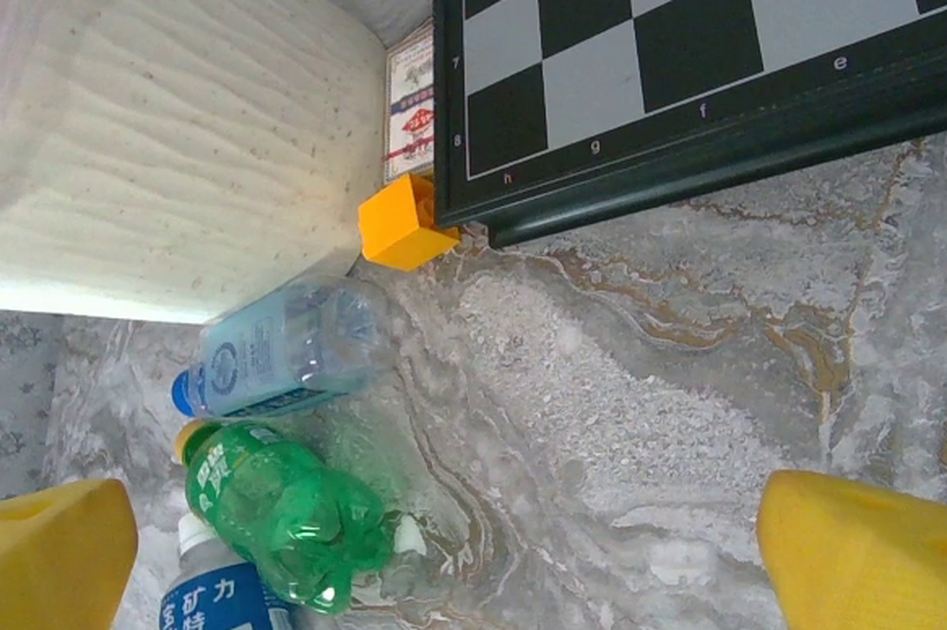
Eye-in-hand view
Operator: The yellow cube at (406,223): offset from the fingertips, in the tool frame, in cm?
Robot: Left by 1.7cm / down by 3.9cm / forward by 21.7cm
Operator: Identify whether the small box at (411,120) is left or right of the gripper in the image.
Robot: Left
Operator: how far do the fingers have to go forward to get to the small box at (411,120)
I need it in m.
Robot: About 0.269m
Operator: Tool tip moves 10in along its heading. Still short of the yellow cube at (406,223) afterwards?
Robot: No
